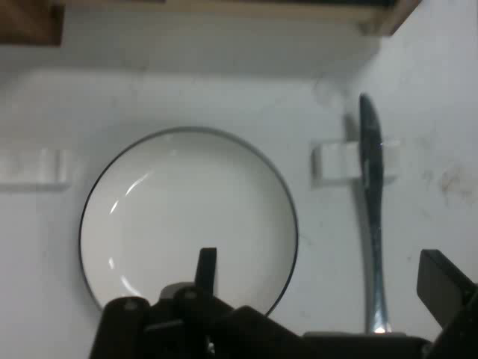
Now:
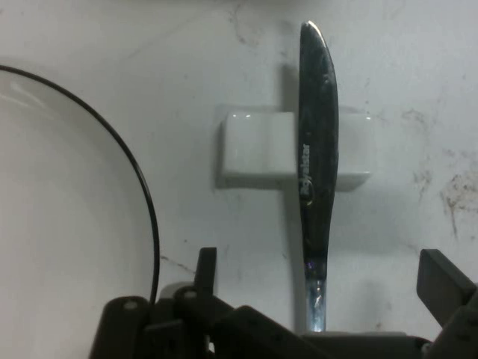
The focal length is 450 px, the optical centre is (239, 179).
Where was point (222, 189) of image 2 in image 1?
[316, 187]
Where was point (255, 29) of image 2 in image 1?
[327, 95]
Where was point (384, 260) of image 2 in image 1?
[410, 222]
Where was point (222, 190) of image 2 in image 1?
[316, 188]
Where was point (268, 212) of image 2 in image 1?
[343, 198]
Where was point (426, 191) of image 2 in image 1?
[430, 182]
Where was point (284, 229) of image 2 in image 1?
[353, 207]
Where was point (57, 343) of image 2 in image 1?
[235, 276]
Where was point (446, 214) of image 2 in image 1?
[442, 194]
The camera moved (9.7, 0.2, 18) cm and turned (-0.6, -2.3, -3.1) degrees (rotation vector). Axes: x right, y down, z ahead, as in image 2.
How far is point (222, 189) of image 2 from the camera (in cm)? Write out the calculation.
Match in image 1: (316, 187)
Lens distortion: small
With the camera's turn undone = (316, 187) rotated by (0.6, 2.3, 3.1) degrees = (334, 187)
Parallax in x = 334 - 222 = 112 px
Pixels from centre = 334 - 239 = 95 px
Depth = (focal length × move right - pixels from centre × move ahead) / parallax = (450 × 9.7 - 95 × 18) / 112 = (4365 - 1710) / 112 = 2655 / 112 = 23.7 cm
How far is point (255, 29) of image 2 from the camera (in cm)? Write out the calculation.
Match in image 1: (327, 95)
Lens distortion: small
With the camera's turn undone = (327, 95) rotated by (0.6, 2.3, 3.1) degrees = (351, 95)
Parallax in x = 351 - 255 = 96 px
Pixels from centre = 351 - 239 = 112 px
Depth = (focal length × move right - pixels from centre × move ahead) / parallax = (450 × 9.7 - 112 × 18) / 96 = (4365 - 2016) / 96 = 2349 / 96 = 24.5 cm
